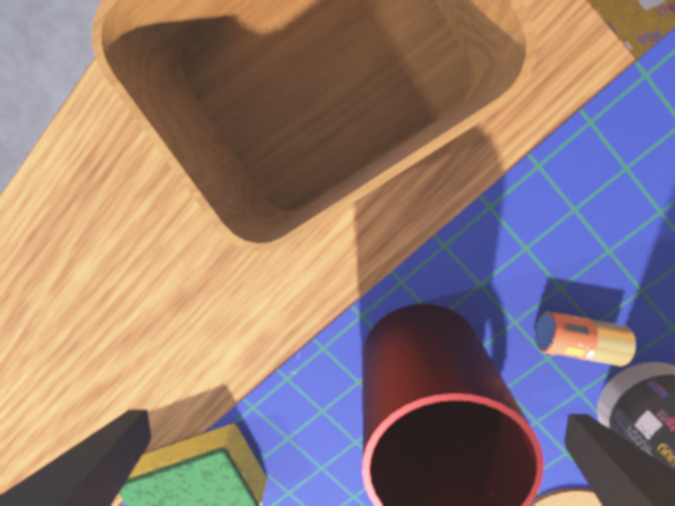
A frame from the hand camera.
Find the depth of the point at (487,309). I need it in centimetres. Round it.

About 28 centimetres.

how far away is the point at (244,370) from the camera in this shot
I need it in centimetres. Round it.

About 31 centimetres.

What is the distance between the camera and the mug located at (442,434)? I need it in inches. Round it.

About 11 inches.

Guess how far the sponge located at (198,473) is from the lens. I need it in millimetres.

About 292 millimetres.

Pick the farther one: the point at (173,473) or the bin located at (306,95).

The point at (173,473).

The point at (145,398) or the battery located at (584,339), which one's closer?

The battery located at (584,339).

